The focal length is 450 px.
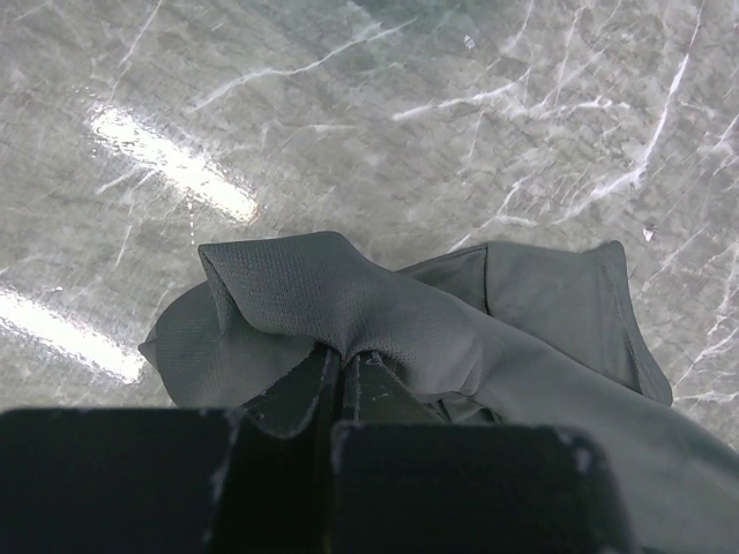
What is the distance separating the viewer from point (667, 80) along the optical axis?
30.5 cm

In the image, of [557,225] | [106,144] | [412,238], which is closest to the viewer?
[106,144]

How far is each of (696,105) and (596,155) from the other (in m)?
0.098

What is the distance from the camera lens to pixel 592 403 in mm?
290

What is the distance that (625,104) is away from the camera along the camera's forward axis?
0.965ft

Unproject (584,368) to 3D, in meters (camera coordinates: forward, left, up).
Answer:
(0.284, -0.137, -0.056)

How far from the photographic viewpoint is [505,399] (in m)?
0.272

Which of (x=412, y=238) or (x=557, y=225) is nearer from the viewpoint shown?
(x=412, y=238)

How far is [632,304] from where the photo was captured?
0.998 feet

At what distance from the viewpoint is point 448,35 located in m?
0.252

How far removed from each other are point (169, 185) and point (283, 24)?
98mm

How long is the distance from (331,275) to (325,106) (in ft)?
0.347

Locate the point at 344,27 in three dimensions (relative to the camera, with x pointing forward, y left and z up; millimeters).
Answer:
(233, 12, 131)

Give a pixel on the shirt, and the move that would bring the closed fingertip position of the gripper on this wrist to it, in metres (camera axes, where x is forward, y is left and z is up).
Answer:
[312,289], offset (0.019, 0.015, 0.014)

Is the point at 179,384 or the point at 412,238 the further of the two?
the point at 412,238

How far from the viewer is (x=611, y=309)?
29.2cm

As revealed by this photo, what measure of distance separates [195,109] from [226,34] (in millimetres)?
40

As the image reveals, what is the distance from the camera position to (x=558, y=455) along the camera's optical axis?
0.032 m
